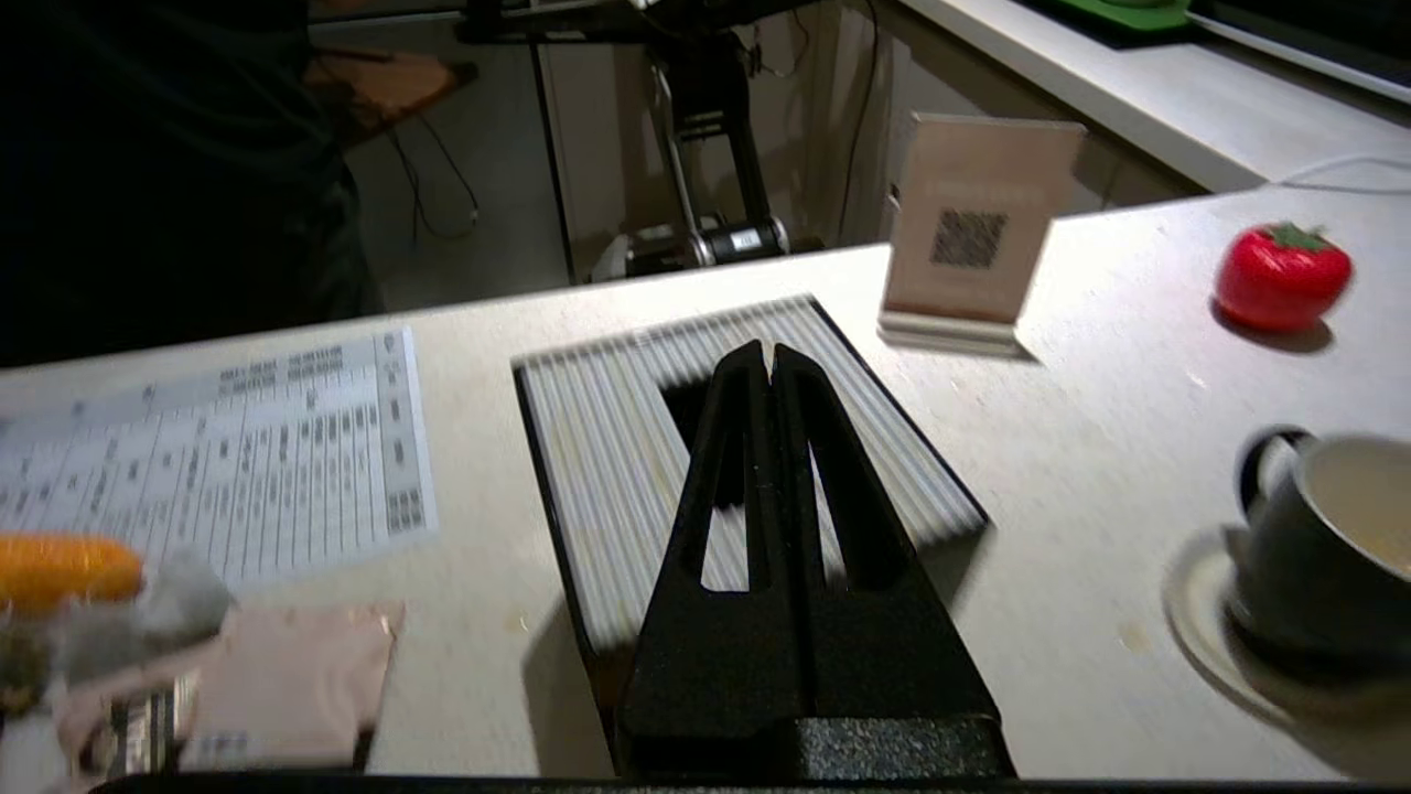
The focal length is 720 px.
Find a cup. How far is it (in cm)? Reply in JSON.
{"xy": [1320, 597], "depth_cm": 30.3}
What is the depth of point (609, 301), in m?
0.573
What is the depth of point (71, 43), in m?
0.485
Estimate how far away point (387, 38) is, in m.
1.347
